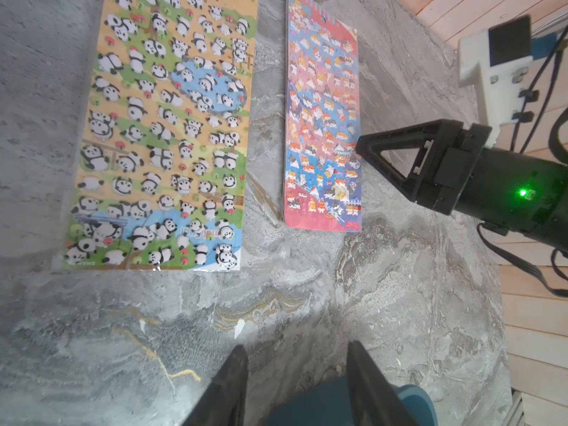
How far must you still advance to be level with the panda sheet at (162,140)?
Approximately 9.8 centimeters
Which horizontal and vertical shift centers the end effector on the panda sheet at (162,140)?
8.8 centimeters left, 6.0 centimeters up
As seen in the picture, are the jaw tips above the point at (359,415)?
Yes
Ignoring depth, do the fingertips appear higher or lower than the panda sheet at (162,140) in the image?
Lower
